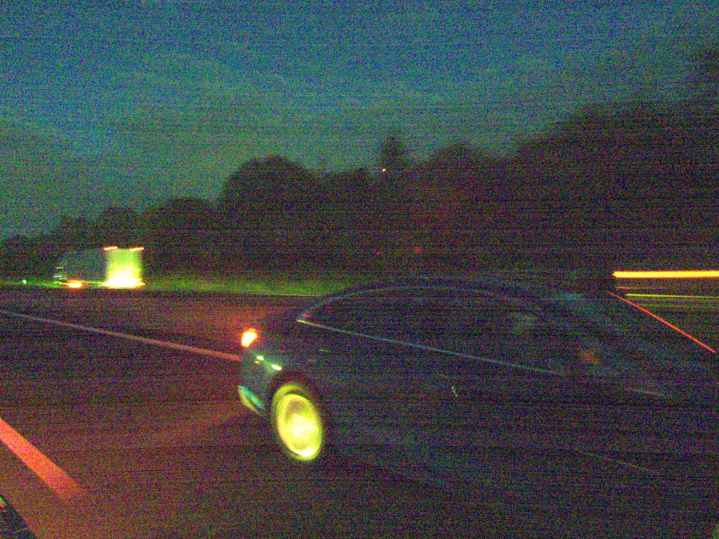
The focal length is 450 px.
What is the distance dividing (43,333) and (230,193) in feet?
173

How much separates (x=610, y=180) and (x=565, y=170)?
2584mm

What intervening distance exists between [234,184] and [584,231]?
4267 cm

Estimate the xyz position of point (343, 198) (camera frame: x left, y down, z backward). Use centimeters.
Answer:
(171, -713, -4641)

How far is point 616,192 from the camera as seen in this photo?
2556 centimetres

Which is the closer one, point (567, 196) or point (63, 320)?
point (63, 320)

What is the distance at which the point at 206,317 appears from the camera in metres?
10.9

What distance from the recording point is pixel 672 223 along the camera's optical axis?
2551cm

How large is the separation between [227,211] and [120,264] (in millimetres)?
21547

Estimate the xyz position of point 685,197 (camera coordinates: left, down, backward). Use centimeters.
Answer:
(-1831, -394, -2608)

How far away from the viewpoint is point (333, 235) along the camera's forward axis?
131 feet

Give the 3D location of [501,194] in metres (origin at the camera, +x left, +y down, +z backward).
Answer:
(-10.03, -5.19, -32.23)

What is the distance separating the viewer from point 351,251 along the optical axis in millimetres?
36922

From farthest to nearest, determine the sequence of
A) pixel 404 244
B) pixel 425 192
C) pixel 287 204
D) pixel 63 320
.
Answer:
pixel 287 204 → pixel 425 192 → pixel 404 244 → pixel 63 320

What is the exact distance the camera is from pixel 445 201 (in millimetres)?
31670

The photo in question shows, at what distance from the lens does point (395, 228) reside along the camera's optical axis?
35462 mm

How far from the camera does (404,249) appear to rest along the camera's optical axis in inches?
1341

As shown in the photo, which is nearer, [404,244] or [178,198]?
[404,244]

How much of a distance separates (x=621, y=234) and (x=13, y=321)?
30492 mm

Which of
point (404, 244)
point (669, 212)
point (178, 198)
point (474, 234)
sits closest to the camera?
point (669, 212)

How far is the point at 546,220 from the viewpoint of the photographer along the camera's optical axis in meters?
29.4

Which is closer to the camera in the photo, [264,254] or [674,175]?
[674,175]

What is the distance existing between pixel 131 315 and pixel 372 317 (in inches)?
446
